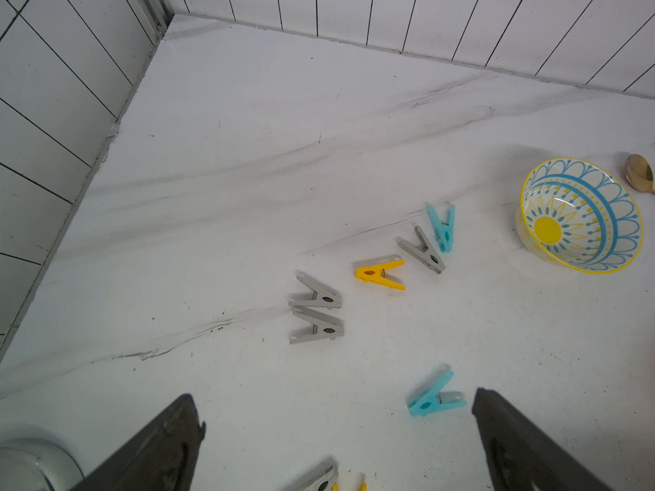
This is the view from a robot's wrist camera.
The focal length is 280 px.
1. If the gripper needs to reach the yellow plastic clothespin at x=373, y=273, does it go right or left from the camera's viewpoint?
right
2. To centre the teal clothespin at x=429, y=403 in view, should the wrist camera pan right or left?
right
